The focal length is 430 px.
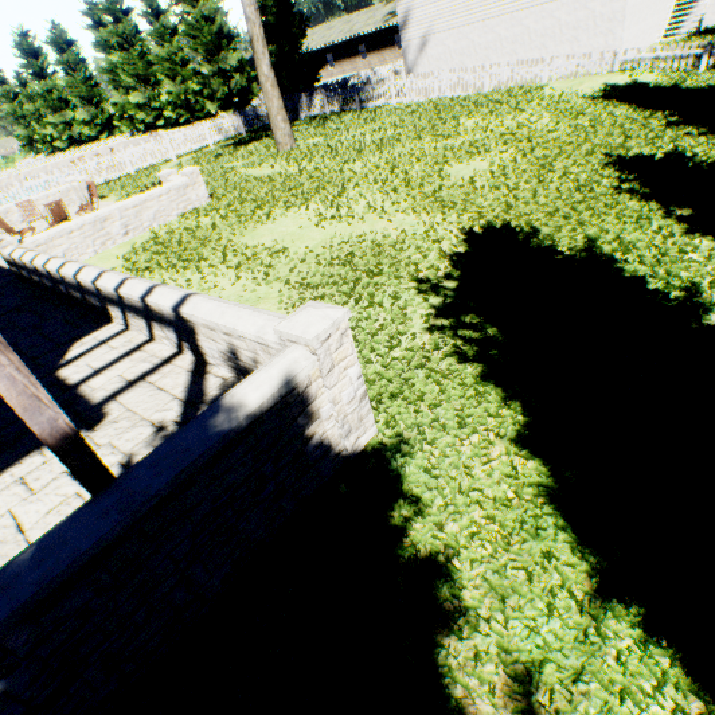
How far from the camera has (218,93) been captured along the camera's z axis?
34291 mm

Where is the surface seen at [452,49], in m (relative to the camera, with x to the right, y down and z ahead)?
(4.60, -15.01, 20.77)

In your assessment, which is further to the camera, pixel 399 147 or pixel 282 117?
pixel 282 117

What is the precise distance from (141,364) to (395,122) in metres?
15.8

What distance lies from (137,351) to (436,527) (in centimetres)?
445

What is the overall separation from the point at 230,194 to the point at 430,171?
243 inches

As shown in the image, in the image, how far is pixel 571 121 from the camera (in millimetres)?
12311

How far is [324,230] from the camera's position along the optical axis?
908cm

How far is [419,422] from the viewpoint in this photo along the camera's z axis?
180 inches

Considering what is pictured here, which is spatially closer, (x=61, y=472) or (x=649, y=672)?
(x=649, y=672)

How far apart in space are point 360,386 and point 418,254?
4530 mm

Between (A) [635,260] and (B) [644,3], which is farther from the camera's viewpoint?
(B) [644,3]

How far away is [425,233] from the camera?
8.26 metres

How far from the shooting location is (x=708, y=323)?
5.45 meters

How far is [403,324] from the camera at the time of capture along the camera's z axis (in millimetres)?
5978

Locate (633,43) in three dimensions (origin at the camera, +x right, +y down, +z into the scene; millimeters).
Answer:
(11636, -13238, 18173)

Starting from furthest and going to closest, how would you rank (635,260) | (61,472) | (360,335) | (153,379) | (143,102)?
1. (143,102)
2. (635,260)
3. (360,335)
4. (153,379)
5. (61,472)

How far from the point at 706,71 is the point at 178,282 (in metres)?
18.0

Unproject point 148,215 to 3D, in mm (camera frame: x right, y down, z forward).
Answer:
(-5710, -3880, 11565)

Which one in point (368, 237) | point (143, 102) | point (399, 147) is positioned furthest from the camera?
point (143, 102)

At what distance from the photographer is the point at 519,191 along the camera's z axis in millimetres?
8998

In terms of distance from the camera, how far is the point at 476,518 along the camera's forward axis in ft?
12.2

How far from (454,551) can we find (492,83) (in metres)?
23.2
